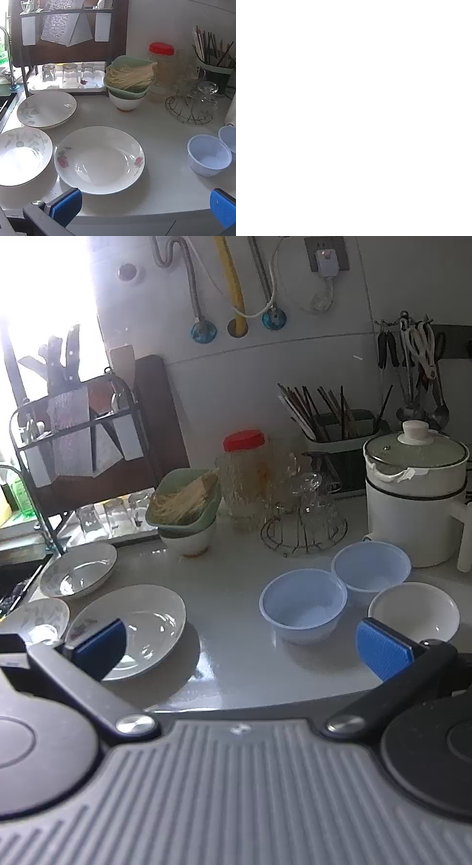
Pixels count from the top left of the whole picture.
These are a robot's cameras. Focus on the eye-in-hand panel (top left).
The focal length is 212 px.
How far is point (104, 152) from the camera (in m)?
0.505
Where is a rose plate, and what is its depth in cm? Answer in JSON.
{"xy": [100, 160], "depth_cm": 48.9}
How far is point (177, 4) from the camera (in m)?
0.646
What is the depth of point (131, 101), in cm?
59.3
